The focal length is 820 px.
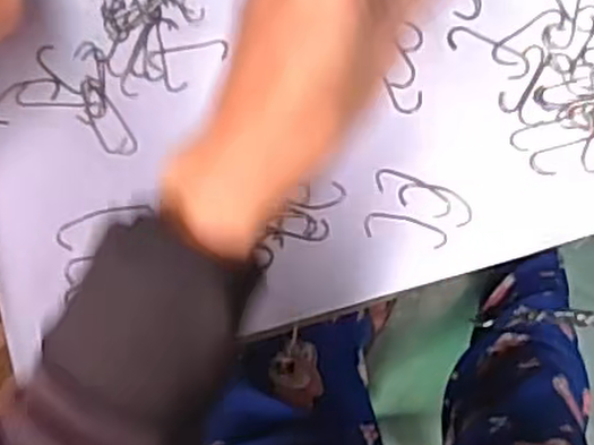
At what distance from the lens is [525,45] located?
418mm

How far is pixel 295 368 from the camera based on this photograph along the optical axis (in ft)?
1.94

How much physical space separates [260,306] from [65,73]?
0.16 m

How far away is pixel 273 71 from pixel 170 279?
82mm

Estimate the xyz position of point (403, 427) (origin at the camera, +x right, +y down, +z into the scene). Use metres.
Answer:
(0.148, 0.279, 1.137)

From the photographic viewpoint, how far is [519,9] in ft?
1.38

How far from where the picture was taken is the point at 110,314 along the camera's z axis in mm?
307

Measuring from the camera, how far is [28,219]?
0.43 m

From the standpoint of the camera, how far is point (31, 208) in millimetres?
431

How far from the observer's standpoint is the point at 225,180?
295 mm

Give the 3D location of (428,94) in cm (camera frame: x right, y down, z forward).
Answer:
(6.9, -6.7, 42.2)

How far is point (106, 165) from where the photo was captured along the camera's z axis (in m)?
0.43

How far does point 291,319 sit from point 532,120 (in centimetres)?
15.9

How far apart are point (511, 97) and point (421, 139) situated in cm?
5.2

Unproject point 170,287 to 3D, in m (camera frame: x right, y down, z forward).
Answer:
(-0.044, 0.022, 0.301)

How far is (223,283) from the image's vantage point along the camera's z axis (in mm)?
300

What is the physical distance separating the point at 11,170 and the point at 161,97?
0.08m

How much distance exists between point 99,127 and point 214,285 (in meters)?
0.17
